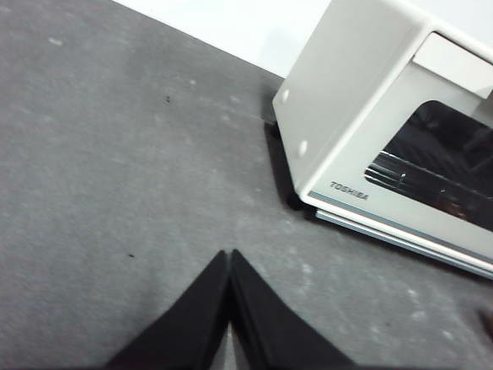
1. How much more must the gripper move forward for its fingers to be level with the oven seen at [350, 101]? Tell me briefly.
8.8 inches or so.
2. Across and up/down, how far is the oven from where the TCP is pointing? Tell me briefly.
4.0 inches right and 0.4 inches up, roughly.
